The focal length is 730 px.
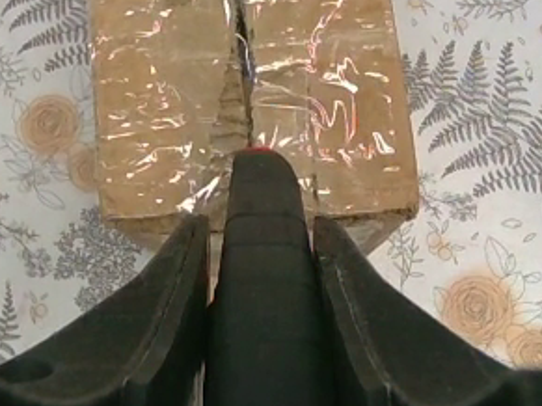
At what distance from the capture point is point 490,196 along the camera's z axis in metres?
0.456

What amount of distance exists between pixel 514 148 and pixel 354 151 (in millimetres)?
256

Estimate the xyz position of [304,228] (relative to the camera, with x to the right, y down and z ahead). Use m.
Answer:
(0.006, 0.004, 0.130)

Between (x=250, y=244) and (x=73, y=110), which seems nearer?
(x=250, y=244)

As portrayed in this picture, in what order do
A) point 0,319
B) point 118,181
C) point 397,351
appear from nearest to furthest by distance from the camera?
point 397,351, point 118,181, point 0,319

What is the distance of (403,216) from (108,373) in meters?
0.178

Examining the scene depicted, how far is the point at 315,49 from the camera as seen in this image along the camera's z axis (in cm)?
24.4

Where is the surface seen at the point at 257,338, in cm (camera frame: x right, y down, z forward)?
(-0.2, 2.0, 11.1)

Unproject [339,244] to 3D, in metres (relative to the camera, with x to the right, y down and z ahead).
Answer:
(0.012, 0.007, 0.128)

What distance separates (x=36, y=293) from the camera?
451mm

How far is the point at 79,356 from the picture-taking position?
3.19 inches

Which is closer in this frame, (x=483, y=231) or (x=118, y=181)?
(x=118, y=181)

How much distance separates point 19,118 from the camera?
0.469m

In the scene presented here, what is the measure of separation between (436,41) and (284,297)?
1.281ft

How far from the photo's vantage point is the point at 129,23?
0.810 ft

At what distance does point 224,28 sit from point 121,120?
46mm

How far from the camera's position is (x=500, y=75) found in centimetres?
46.8

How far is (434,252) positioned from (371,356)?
0.379 meters

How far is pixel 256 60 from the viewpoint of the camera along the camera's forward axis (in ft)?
0.795

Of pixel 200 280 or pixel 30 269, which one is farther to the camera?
pixel 30 269

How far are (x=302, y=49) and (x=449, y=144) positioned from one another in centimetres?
24.1

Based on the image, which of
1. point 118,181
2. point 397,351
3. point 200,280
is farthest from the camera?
point 118,181

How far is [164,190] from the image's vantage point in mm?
234
